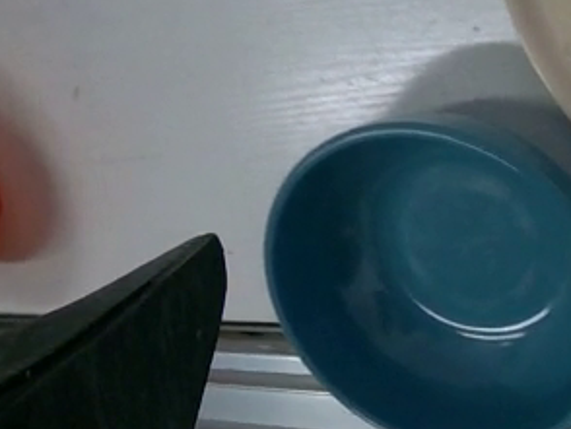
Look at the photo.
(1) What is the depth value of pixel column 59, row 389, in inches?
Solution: 3.6
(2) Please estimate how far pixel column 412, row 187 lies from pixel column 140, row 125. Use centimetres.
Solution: 12.5
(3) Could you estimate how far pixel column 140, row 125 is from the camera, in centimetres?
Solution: 32.8
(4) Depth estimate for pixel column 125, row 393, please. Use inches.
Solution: 4.3
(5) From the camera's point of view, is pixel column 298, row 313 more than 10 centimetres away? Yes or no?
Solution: yes
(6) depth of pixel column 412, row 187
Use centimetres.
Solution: 26.3
